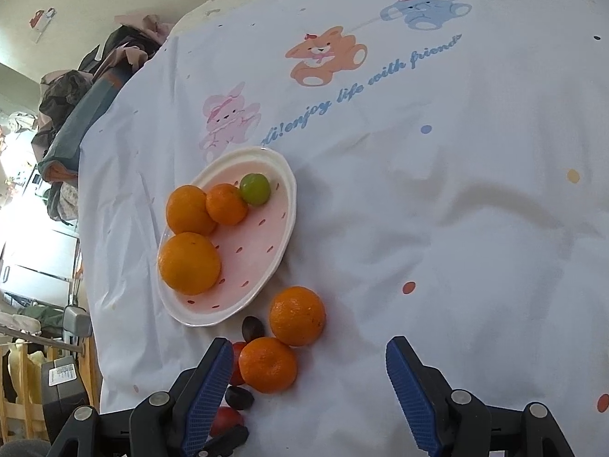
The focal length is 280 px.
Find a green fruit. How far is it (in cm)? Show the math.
Location: (255, 186)
Edges: (239, 189), (270, 189)
Size in the image = 270 - 239 = 31 px
Actual size ≈ 3.1 cm
Distance = focal length × actual size / size in the image = 280 × 3.1 / 31 = 28.0 cm
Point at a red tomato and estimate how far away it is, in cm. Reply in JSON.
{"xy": [227, 417], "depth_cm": 20.3}
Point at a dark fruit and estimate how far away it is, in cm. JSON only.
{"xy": [240, 398], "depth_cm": 21.1}
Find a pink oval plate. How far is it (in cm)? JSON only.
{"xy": [250, 248], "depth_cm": 27.5}
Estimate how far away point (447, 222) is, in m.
0.182
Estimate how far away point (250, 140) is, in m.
0.319
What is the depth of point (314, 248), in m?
0.231
